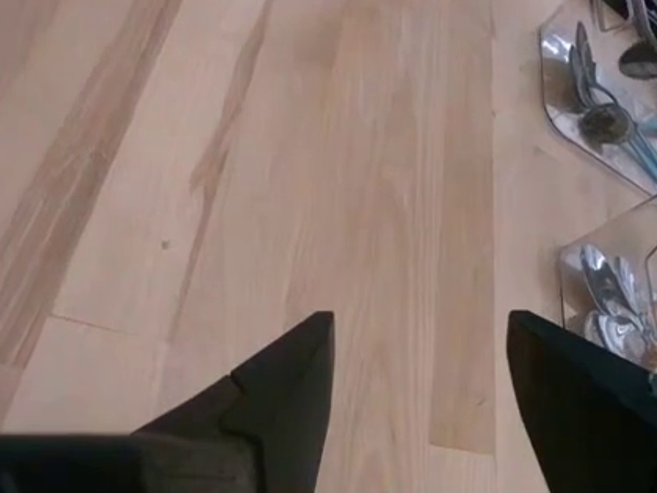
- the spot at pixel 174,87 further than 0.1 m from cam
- yep
